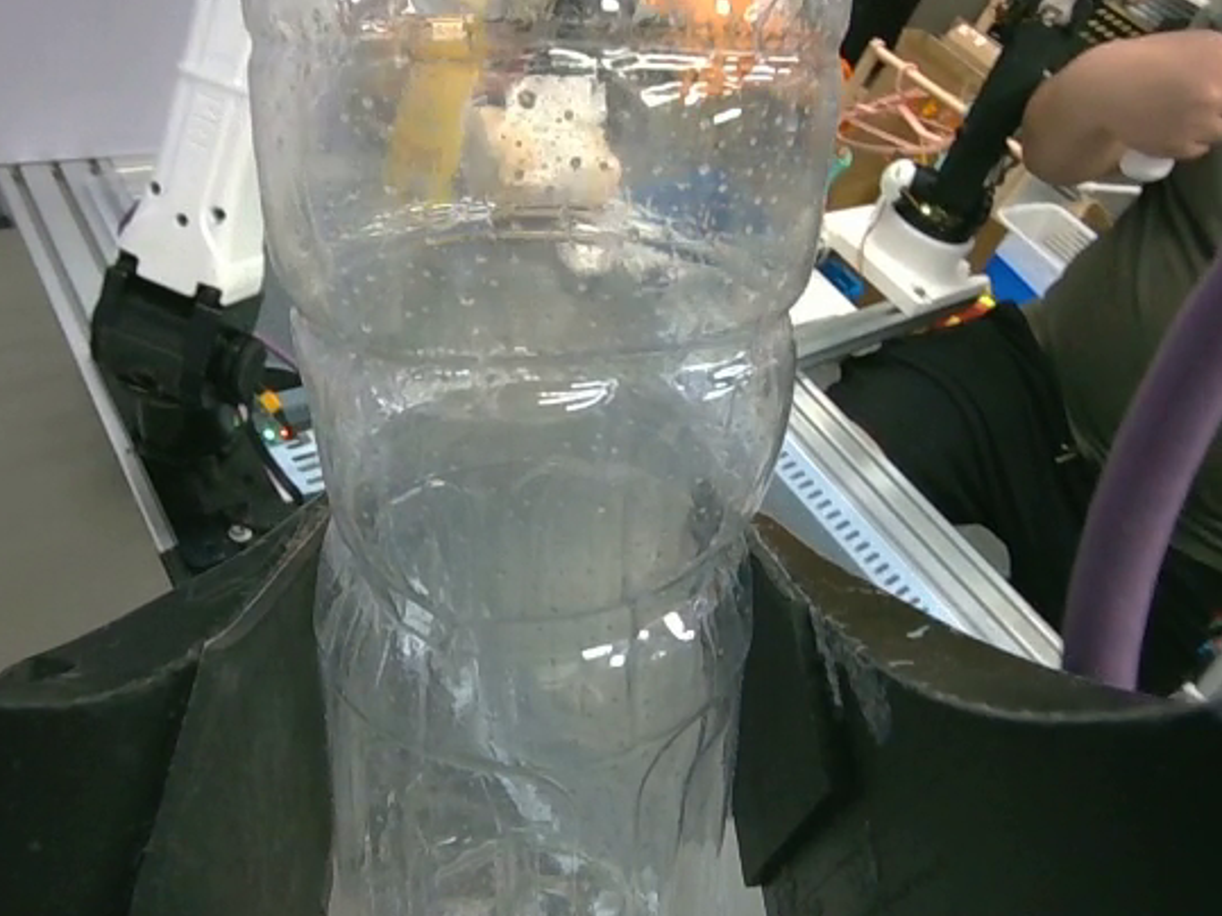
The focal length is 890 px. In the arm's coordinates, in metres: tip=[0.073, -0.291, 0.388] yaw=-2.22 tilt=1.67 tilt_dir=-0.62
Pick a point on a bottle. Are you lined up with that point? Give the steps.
Bottle: at (542, 73)
Where the gripper would land, going straight down: (532, 500)
Gap right in the image ≈ -0.019 m
Gap up in the image ≈ -0.015 m, after correcting for the viewing angle (in raw pixels, the point is above the landing spot)
Image right, in the arm's axes = (cos(yaw), sin(yaw)) = (cos(-2.22), sin(-2.22)) = (-0.605, -0.797)
Image up, in the arm's axes = (-sin(yaw), cos(yaw)) = (0.797, -0.605)
Move = gap right · image right + gap up · image up = -0.019 · (-0.605, -0.797) + (-0.015) · (0.797, -0.605) = (0.000, 0.024) m
New position = tip + move = (0.073, -0.291) + (0.000, 0.024) = (0.073, -0.267) m
Distance to move = √(0.000² + 0.024²) = 0.024 m
Lined up (within 0.02 m)? 0.024 ≥ 0.02, so no
